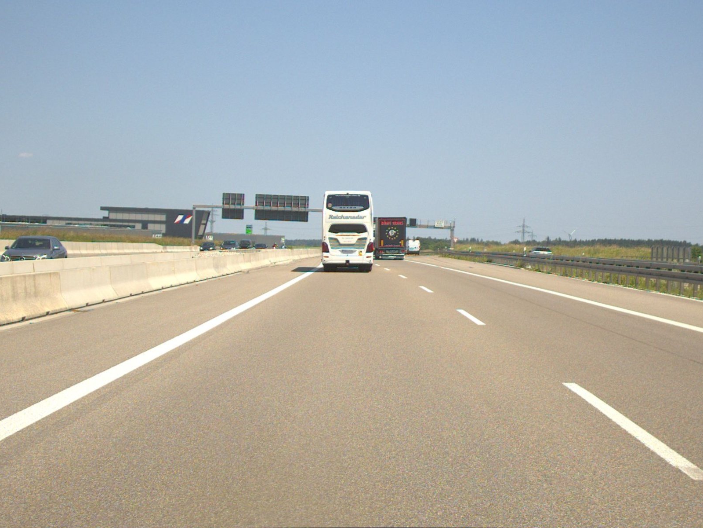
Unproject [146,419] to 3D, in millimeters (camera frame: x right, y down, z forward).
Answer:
(-1727, 1299, 12750)

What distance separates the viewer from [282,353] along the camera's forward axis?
19.6 m

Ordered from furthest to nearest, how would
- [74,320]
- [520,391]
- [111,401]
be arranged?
[74,320] > [520,391] > [111,401]

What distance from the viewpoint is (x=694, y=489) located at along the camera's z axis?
938 centimetres

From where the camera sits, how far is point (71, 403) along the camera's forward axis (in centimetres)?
1375

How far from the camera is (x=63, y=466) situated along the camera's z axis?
10.0 metres

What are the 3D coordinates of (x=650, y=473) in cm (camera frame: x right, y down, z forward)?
(198, 137, 994)

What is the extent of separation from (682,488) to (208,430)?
4120mm

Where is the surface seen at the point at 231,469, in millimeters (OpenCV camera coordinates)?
(-789, 1336, 9893)

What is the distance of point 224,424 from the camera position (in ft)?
40.7

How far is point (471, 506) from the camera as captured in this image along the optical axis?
28.4ft

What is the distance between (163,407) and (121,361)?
5152 mm

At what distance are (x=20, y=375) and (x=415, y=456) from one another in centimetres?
706

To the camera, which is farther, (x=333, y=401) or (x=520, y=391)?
(x=520, y=391)

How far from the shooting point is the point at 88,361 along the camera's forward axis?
1828 cm

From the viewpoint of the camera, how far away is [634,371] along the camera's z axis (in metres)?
17.8

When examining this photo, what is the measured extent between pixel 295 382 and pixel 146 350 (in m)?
4.67

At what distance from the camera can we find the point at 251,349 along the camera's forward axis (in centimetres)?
2050

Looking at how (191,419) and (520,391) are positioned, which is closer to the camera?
(191,419)

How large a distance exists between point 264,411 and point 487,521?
5.33 m

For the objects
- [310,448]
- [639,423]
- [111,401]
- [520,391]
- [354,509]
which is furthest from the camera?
[520,391]

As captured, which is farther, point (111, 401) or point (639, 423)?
point (111, 401)

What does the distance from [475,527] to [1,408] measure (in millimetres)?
6469
